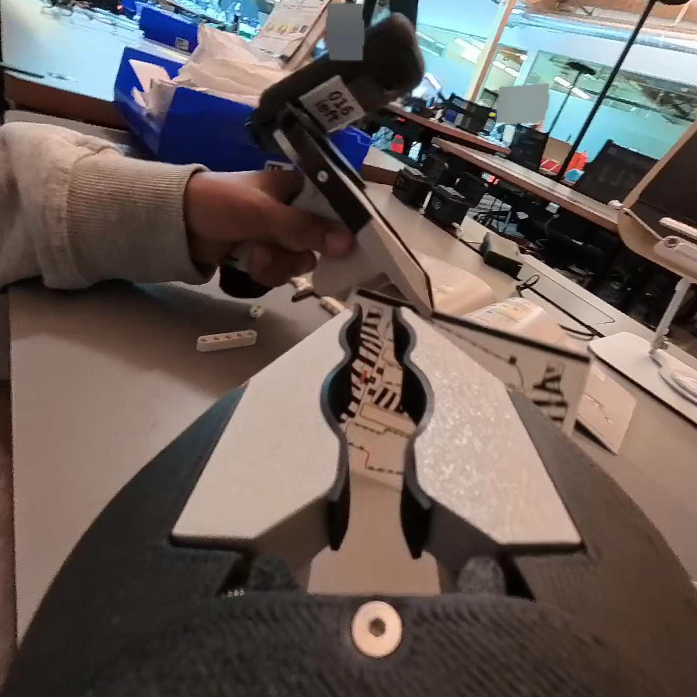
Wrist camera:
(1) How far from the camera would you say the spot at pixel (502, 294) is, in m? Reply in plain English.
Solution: It's 0.535 meters away.
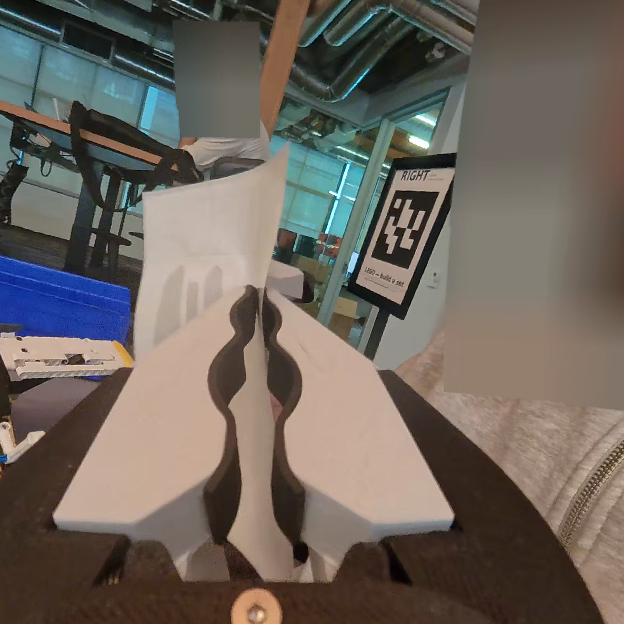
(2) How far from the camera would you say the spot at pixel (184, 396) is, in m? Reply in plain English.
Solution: It's 0.084 meters away.
